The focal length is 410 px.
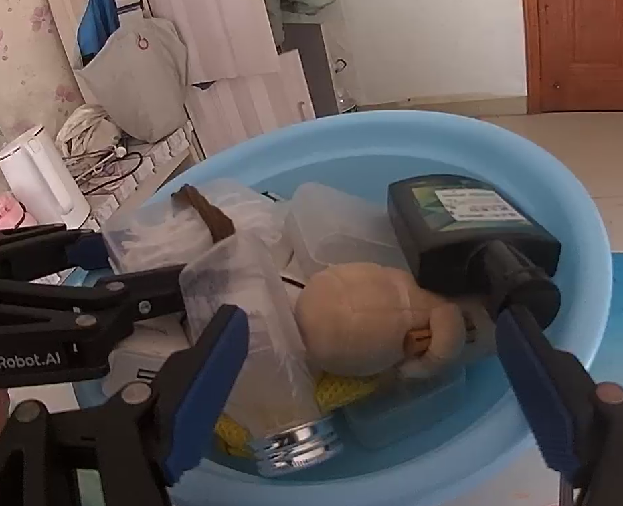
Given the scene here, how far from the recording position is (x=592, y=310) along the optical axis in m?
0.11

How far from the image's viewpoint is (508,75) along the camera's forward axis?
4.444ft

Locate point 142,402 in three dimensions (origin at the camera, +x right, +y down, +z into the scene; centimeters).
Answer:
(-3.6, 3.2, 7.8)

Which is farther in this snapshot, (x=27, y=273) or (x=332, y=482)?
(x=27, y=273)

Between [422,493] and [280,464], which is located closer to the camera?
[422,493]

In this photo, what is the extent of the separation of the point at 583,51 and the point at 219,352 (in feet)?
5.49

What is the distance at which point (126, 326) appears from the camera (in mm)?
142

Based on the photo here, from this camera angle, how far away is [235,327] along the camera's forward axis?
11.0 cm

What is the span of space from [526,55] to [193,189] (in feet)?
5.09

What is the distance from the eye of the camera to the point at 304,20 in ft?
4.07

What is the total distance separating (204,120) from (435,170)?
0.96m

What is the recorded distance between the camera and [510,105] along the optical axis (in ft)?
4.68

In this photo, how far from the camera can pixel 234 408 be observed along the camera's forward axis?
0.13 metres

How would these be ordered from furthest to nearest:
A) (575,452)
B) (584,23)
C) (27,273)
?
(584,23) → (27,273) → (575,452)

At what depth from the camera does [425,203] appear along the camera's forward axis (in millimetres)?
175

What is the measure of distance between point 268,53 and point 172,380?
35.80 inches

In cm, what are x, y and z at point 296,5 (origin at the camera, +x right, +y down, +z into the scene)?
(-7.0, -76.0, 111.2)
